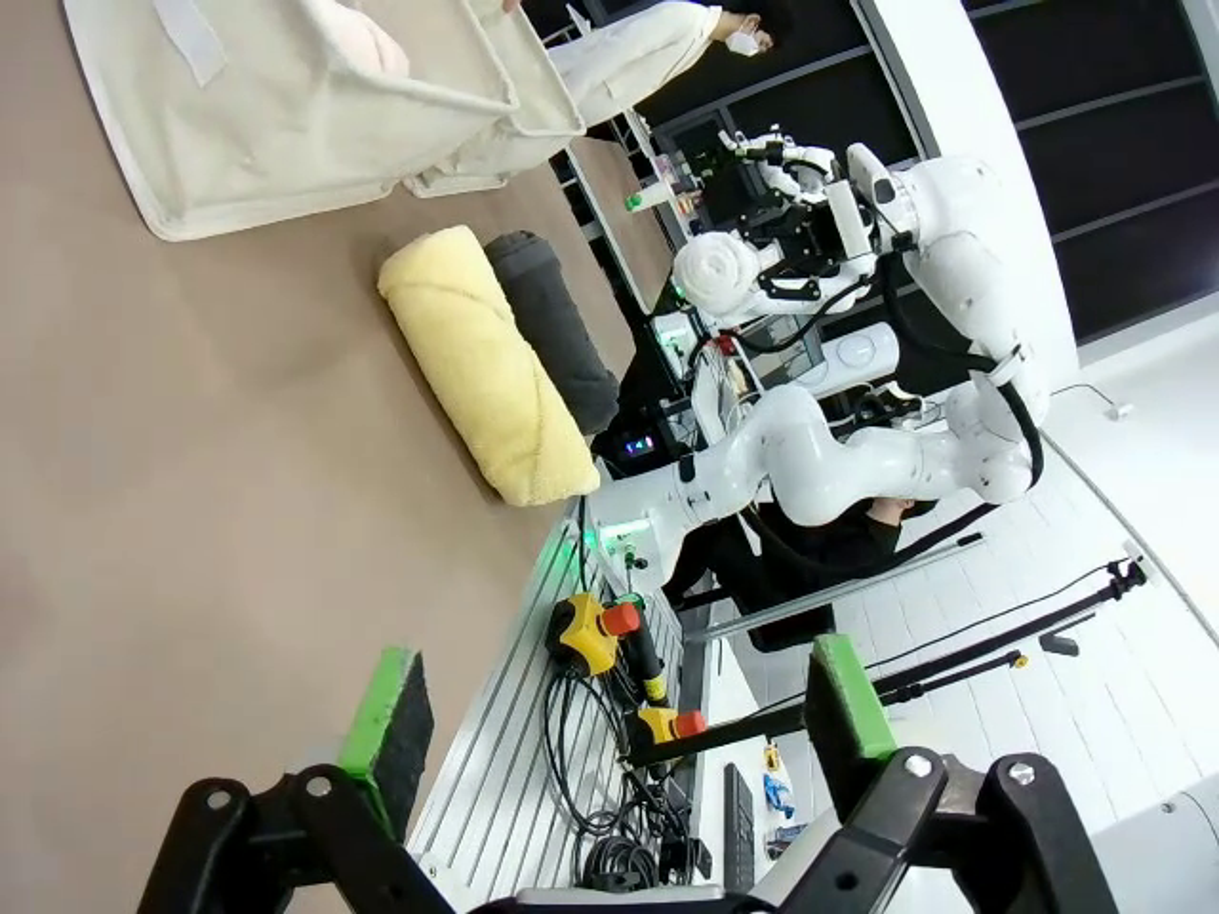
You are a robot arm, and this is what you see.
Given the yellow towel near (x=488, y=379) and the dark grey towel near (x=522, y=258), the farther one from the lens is the dark grey towel.
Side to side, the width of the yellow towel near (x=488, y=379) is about 8 cm.
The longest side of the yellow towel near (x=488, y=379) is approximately 21 cm.
